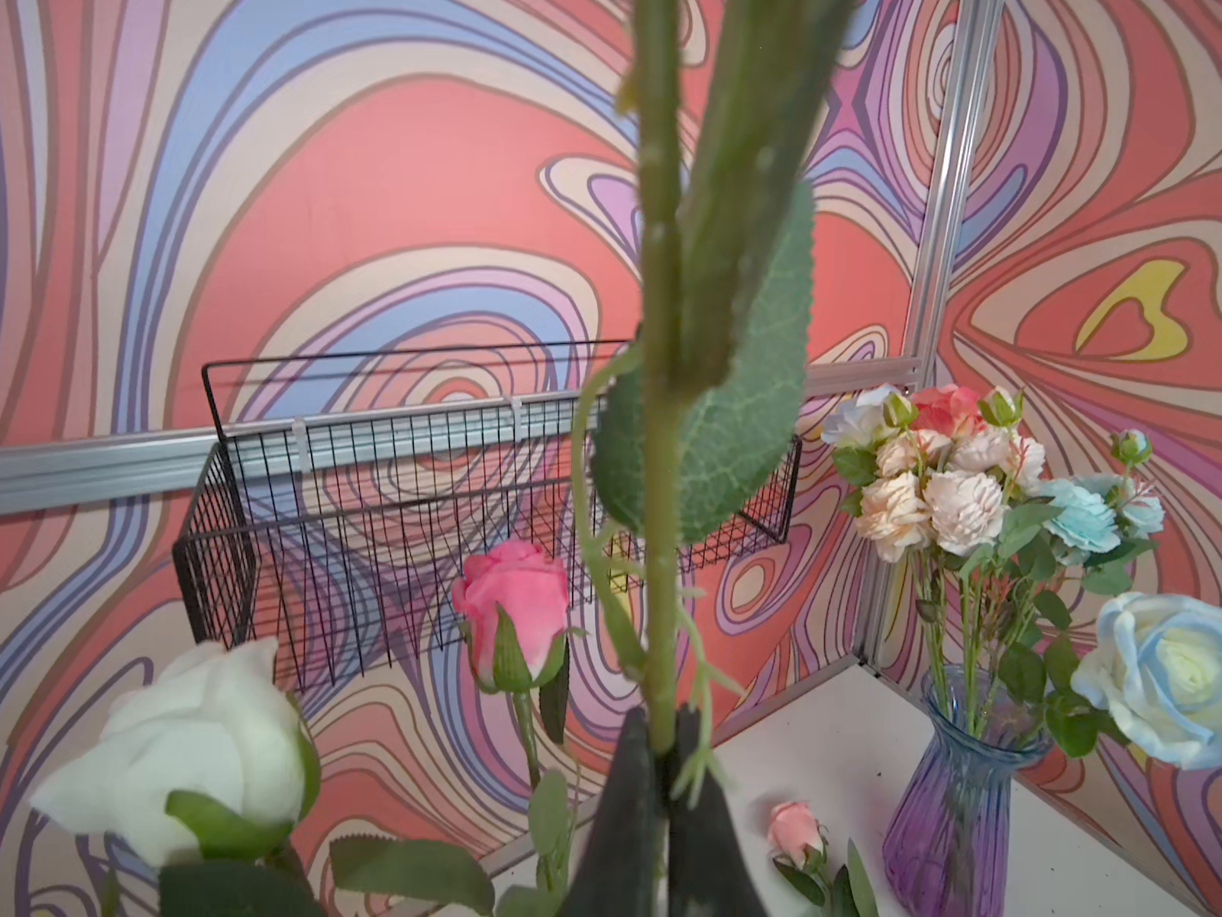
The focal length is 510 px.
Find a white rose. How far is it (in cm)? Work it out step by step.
Position in the image: (1178, 666)
Opposite edges: (1149, 753), (1202, 603)
Size in pixels = sqrt((1202 - 1149)^2 + (753 - 603)^2) = 159 px
Physical size: about 8.0 cm
Depth = focal length * physical size / size in pixels = 510 * 8.0 / 159 = 25.7 cm
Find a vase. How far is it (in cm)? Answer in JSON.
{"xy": [944, 848], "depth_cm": 47.4}
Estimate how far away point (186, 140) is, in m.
0.320
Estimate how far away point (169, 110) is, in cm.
31.3
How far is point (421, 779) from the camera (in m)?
0.506
